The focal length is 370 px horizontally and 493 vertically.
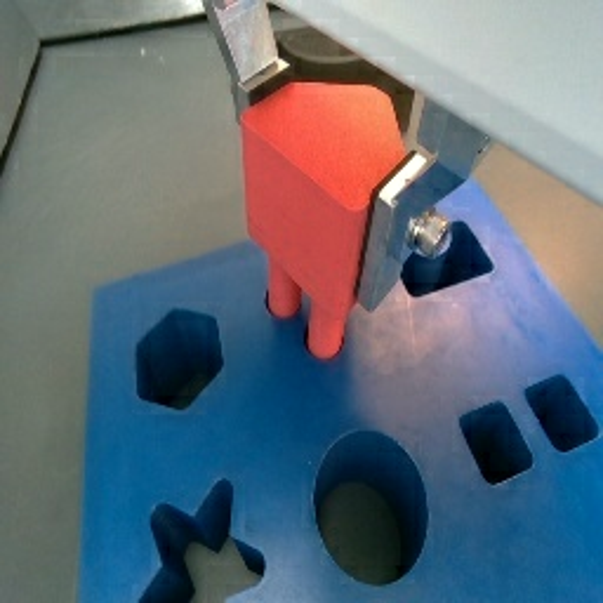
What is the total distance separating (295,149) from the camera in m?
0.120

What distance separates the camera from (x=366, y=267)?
123 millimetres

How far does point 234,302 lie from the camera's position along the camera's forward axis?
0.188m

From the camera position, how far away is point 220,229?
0.286m

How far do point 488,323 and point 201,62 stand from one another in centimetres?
37.3

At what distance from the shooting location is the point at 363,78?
30.2 centimetres

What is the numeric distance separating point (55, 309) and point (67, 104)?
8.41 inches

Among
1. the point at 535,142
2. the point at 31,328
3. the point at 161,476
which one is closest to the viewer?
the point at 535,142

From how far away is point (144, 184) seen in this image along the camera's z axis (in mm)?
315

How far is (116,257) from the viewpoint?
27.5cm

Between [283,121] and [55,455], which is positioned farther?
[55,455]

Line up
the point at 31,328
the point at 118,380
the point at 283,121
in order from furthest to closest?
1. the point at 31,328
2. the point at 118,380
3. the point at 283,121

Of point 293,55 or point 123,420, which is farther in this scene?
point 293,55

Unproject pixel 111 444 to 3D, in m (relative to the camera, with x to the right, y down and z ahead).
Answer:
(-0.077, 0.044, 0.155)

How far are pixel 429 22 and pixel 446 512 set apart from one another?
12.5 centimetres

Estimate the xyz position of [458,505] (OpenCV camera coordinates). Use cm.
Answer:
(6.2, 5.8, 13.9)

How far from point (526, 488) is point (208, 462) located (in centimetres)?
12.5

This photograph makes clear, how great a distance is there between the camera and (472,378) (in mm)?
164

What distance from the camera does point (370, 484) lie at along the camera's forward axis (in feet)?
0.615

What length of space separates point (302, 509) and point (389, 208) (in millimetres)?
91

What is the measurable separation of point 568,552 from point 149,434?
164mm

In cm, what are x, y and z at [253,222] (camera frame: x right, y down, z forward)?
(-1.6, -2.4, 14.7)

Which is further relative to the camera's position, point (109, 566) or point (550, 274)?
point (550, 274)
